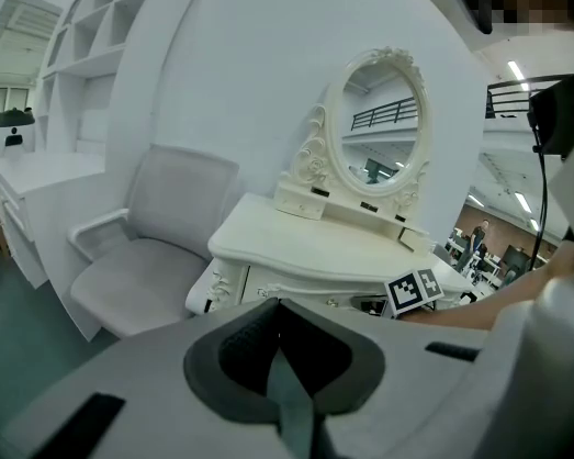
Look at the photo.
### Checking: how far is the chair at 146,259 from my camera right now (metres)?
0.569

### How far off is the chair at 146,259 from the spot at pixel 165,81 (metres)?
0.832

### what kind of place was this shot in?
It's a large indoor room with white partition walls, furniture and an upper level with a railing.

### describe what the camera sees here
A wide-angle view past a dark gripper shows a cream vanity with a carved oval mirror, a grey chair to its left, white shelving, and a person in the background at right.

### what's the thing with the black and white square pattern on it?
It's a white cube-like block with printed fiducial-style markers on its faces.

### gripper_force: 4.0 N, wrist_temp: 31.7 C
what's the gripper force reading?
The gripper force reads 4.0 N.

